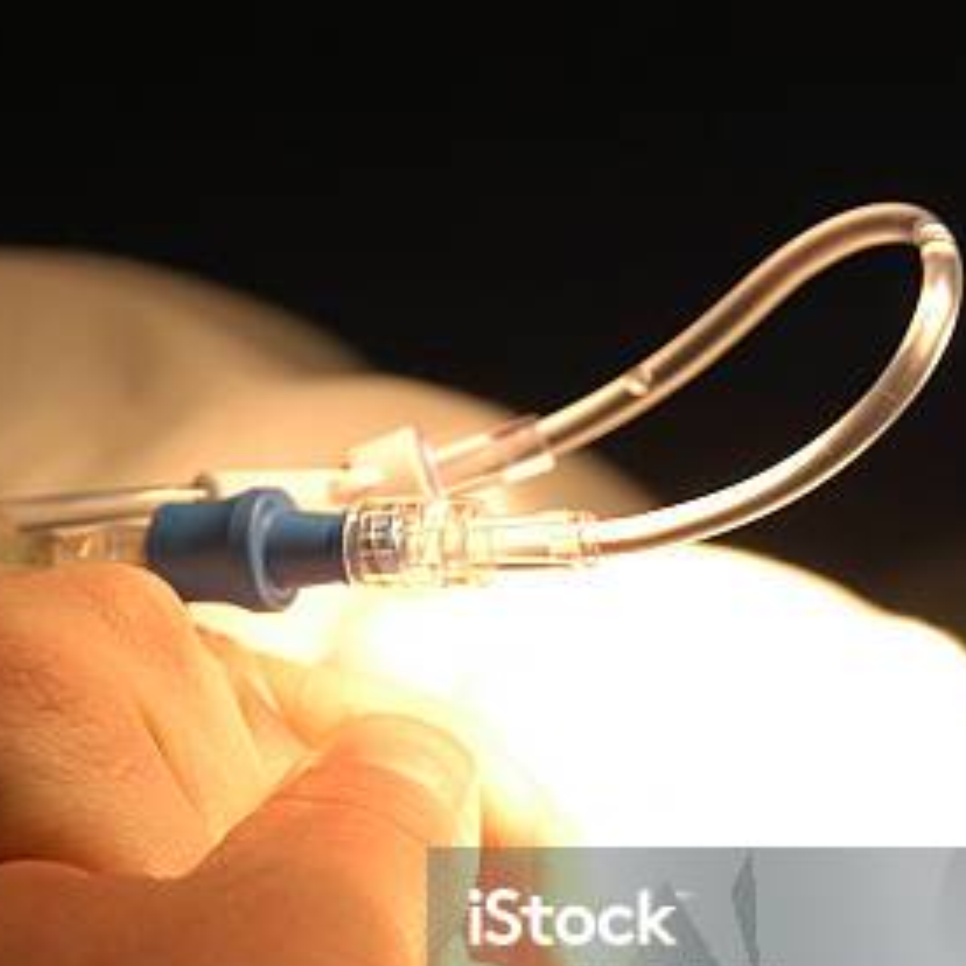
From the viewpoint of this photo, the blue iv connector located at column 246, row 551 is 45 cm away.
In this image, the depth of the clear plastic iv tube located at column 694, row 358 is roughly 49 cm.
The surface at column 831, row 117 lies at roughly 61 cm from the camera.
Of the surface at column 715, row 159 and the surface at column 607, row 817, the one farther from the camera is the surface at column 715, row 159.
Measured point to point, the blue iv connector located at column 246, row 551 and the clear plastic iv tube located at column 694, row 358 are 8 cm apart.
Relative to the camera, the surface at column 845, row 939 sits at a depth of 45 cm.
